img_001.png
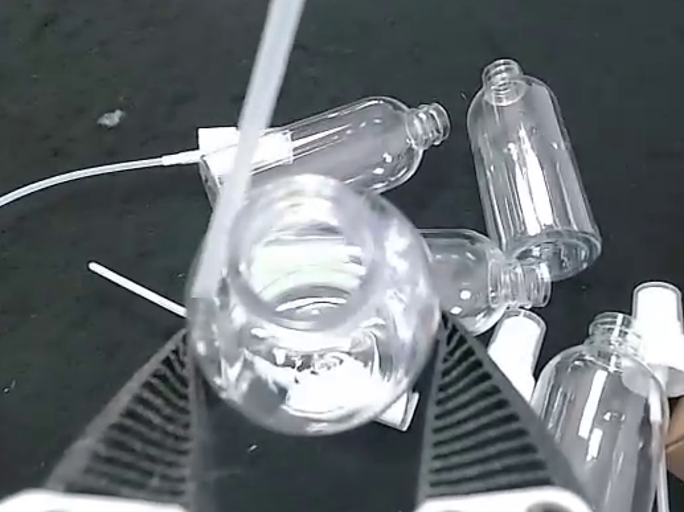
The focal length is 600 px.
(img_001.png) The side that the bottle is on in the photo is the right.
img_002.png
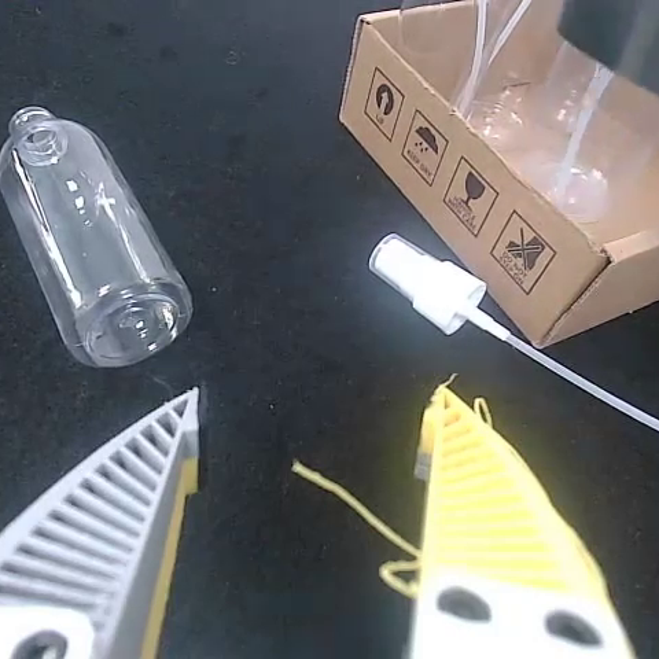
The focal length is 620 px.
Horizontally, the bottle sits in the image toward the left.
